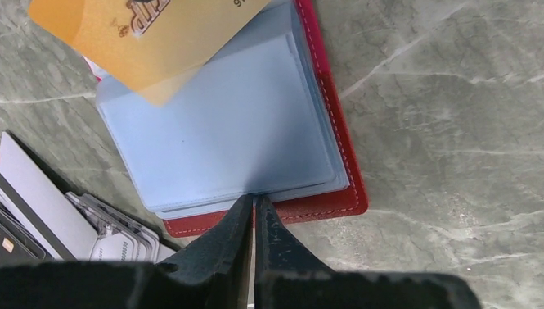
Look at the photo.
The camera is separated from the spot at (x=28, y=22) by 6.7 in.
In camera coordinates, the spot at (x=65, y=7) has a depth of 4.6 in.
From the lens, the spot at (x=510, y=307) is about 5.4 in away.
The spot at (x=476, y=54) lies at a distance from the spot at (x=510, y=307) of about 4.0 in.
